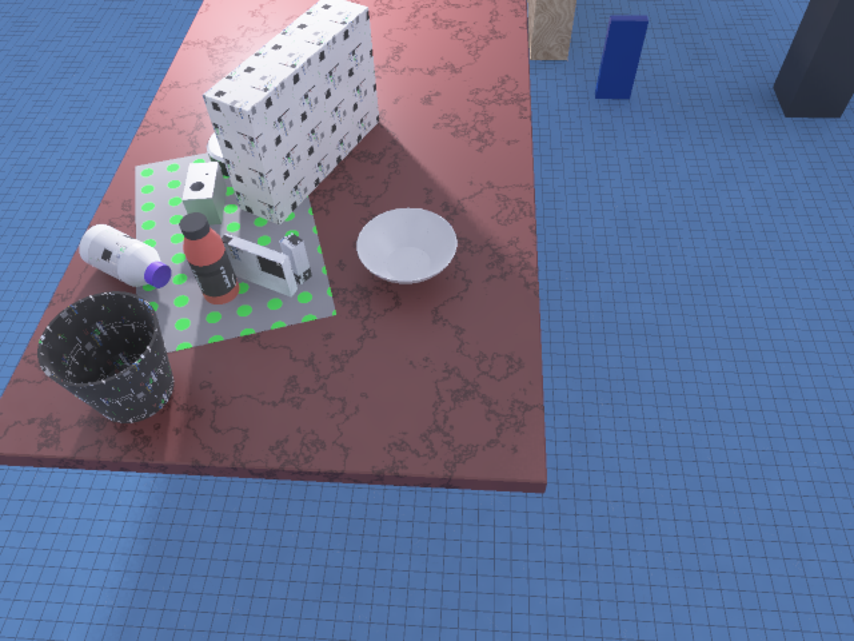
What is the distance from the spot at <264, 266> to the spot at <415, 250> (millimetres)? 188
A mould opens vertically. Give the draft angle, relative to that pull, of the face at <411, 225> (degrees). 41
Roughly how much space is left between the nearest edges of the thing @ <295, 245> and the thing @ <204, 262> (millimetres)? 62
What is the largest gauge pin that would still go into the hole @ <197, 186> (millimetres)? 19
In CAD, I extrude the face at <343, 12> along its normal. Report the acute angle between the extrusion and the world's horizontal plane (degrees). 90
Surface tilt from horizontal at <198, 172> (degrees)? 0
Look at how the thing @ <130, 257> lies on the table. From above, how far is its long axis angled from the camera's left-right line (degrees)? 30
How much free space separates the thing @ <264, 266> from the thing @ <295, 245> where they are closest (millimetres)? 7
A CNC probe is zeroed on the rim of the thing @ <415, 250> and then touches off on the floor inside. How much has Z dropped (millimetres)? 37
